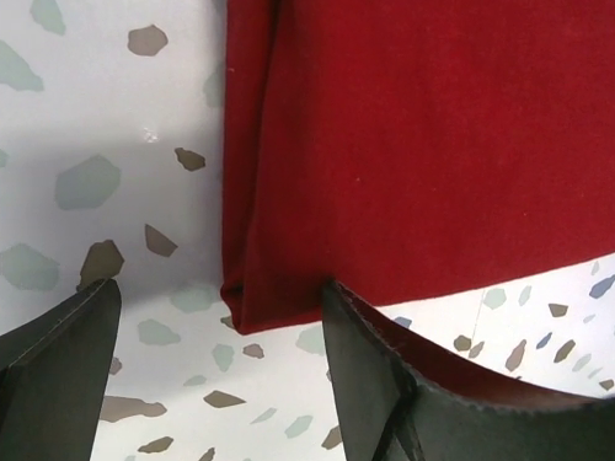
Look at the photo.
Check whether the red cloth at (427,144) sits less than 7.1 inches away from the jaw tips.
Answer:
yes
